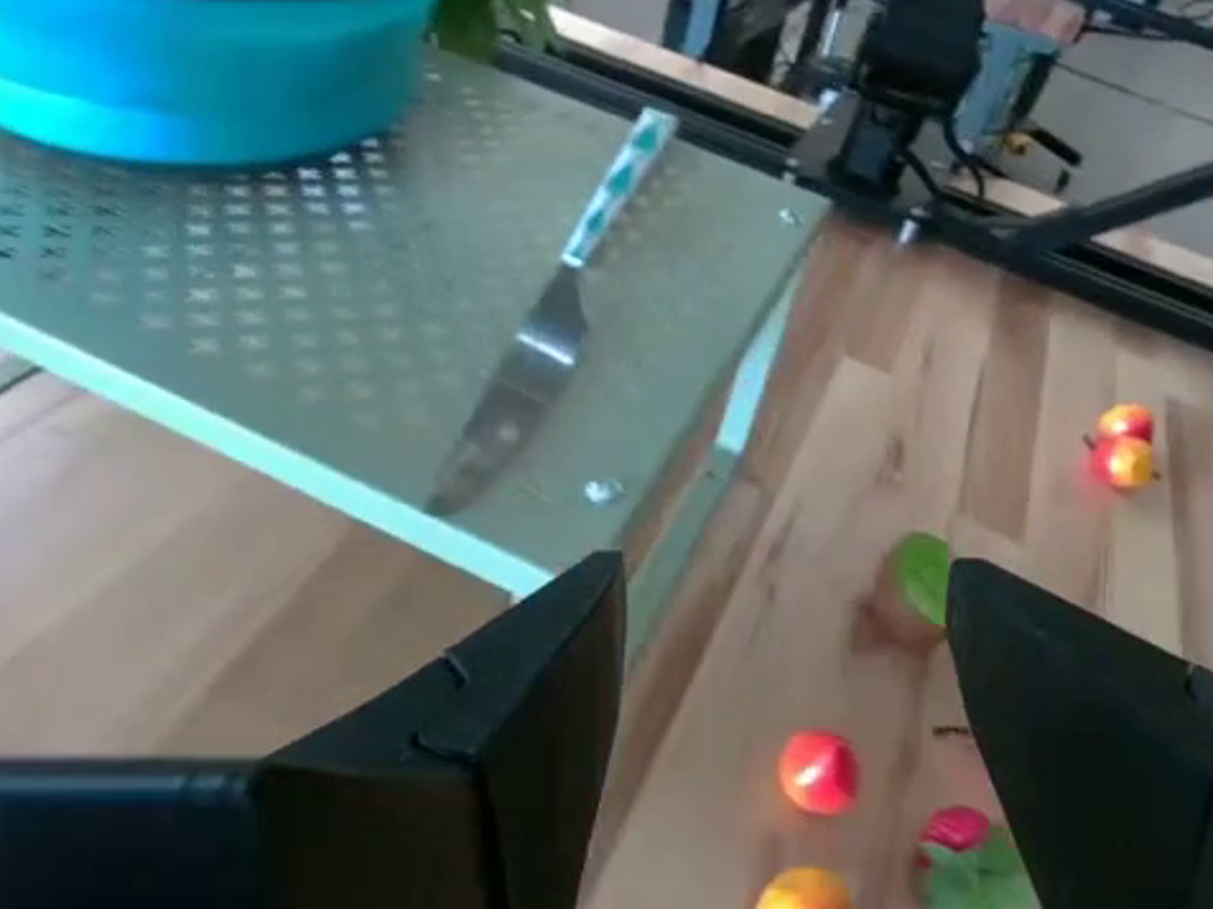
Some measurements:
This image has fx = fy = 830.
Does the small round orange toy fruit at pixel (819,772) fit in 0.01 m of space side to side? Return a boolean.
false
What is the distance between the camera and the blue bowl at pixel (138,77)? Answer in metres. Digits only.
0.219
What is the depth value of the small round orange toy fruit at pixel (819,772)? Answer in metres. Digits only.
0.305
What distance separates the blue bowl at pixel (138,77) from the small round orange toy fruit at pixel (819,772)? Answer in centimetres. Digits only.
30.5
